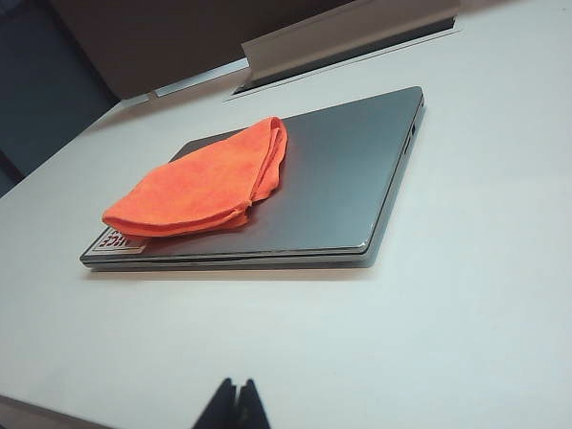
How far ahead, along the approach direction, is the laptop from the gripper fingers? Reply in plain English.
It's 219 millimetres.
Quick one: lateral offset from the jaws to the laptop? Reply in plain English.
About 38 millimetres right, I think.
